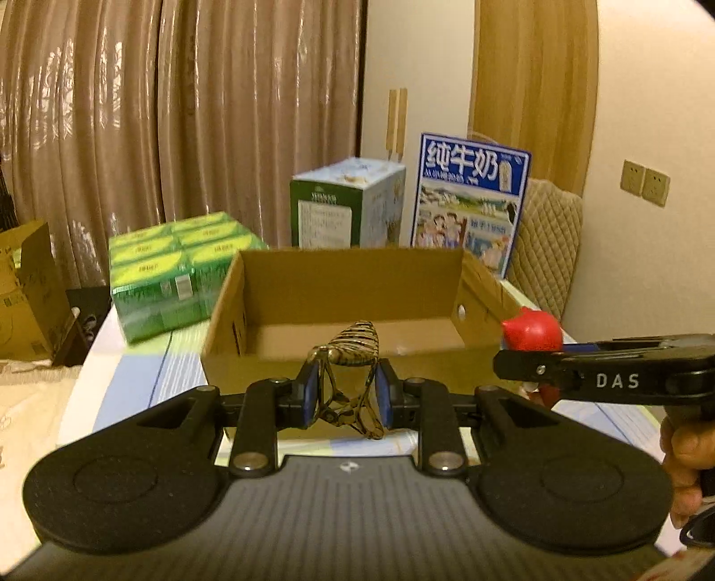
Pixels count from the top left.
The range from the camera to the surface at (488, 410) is 0.080m.
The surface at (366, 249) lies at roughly 0.454m from the camera.
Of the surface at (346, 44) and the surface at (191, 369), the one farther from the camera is the surface at (346, 44).
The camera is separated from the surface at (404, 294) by 0.500m.
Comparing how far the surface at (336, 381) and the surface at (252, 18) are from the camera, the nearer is the surface at (336, 381).
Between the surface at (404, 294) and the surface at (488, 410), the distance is 0.423m.
